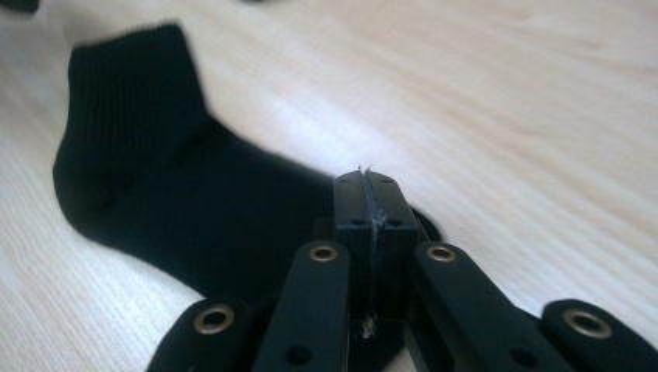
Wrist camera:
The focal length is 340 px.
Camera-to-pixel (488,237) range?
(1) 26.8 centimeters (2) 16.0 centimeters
2
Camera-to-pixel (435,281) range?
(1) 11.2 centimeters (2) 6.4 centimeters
2
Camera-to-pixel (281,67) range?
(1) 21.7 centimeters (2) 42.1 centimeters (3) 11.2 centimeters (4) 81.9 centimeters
1
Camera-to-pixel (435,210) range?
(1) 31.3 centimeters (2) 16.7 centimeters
2
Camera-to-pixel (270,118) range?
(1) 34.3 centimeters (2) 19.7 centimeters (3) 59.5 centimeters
2
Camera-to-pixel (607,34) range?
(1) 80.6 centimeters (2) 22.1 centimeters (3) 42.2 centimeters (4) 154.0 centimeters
2
